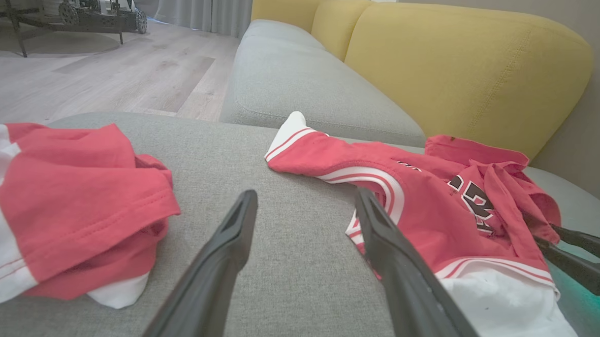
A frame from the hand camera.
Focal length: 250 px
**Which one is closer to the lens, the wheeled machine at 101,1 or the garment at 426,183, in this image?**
The garment.

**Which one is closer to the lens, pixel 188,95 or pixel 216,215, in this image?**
Pixel 216,215.

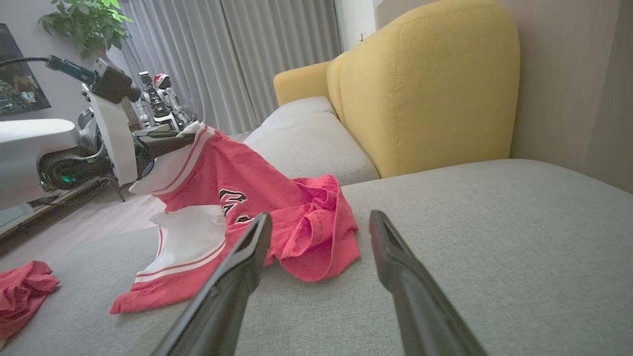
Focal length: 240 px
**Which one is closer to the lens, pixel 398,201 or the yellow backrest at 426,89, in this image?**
Pixel 398,201.

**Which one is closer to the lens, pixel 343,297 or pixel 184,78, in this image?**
Pixel 343,297.

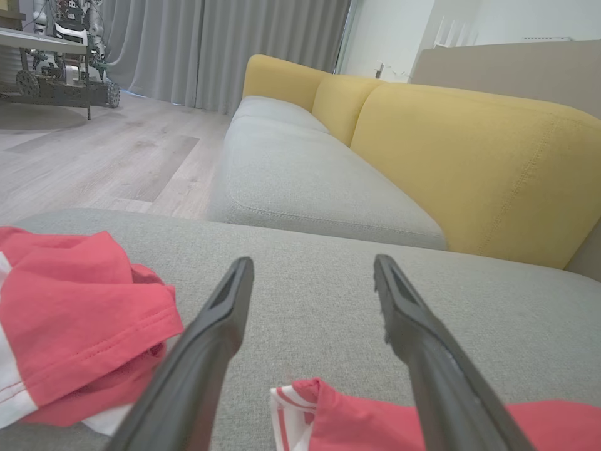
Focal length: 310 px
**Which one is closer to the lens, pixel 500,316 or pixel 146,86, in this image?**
Pixel 500,316.

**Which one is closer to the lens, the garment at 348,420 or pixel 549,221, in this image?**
The garment at 348,420.

